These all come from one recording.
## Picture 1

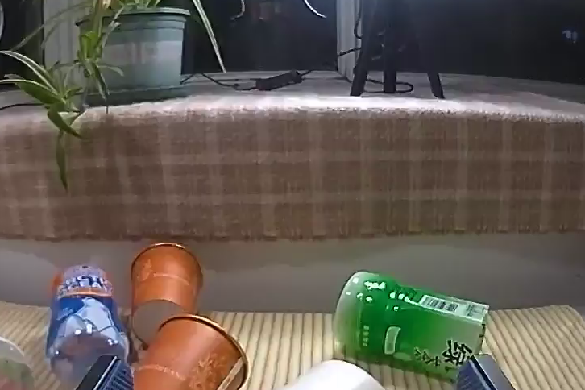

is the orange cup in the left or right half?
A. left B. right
A
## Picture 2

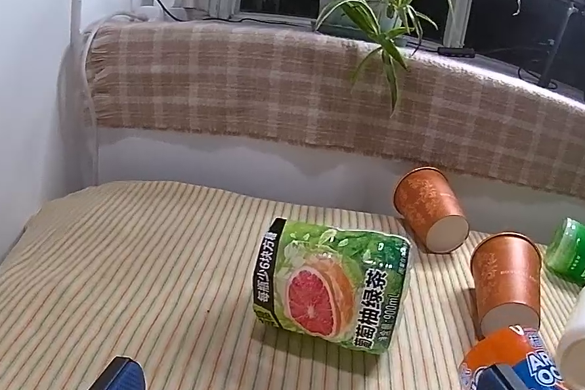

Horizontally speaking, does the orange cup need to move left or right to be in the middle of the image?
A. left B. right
A
